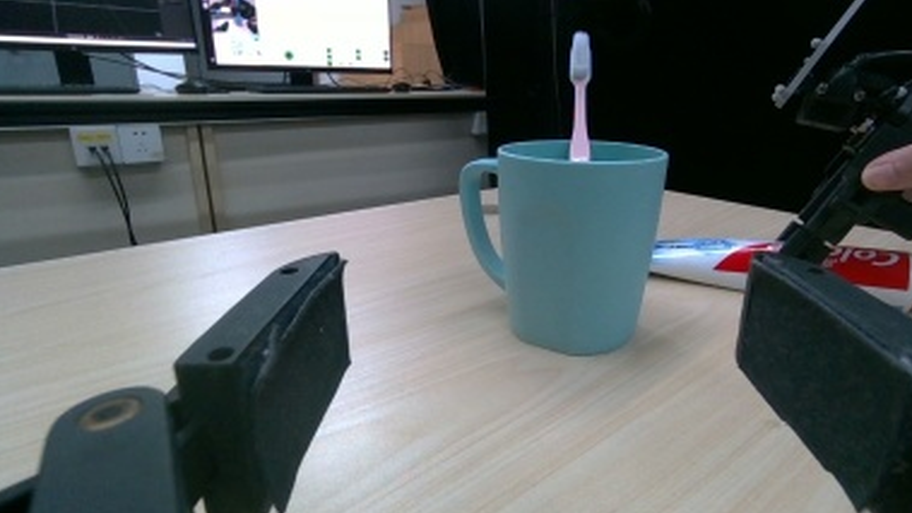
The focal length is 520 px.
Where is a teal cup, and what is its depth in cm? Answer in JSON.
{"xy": [578, 205], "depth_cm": 23.8}
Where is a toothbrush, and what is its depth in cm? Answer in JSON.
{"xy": [581, 39], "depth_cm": 31.7}
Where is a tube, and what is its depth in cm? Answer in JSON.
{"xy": [708, 261], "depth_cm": 35.5}
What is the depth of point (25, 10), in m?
1.29
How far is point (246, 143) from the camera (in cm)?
135.9
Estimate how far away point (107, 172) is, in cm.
116.8
